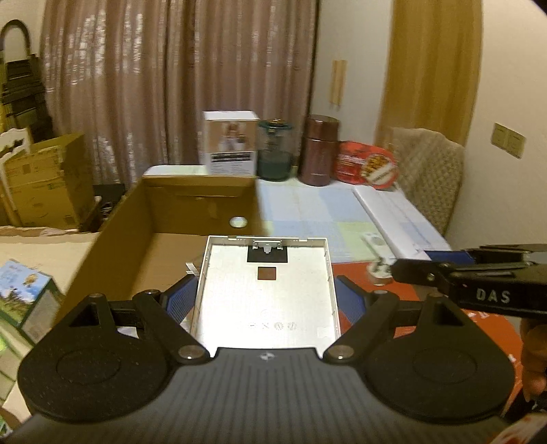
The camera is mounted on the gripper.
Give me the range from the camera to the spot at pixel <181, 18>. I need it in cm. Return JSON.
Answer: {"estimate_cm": 106.2}
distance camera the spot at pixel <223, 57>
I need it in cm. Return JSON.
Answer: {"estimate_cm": 131.2}
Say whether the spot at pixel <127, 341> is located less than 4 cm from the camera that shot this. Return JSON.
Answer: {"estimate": false}
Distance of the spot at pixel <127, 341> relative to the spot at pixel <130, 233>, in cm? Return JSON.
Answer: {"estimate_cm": 36.7}
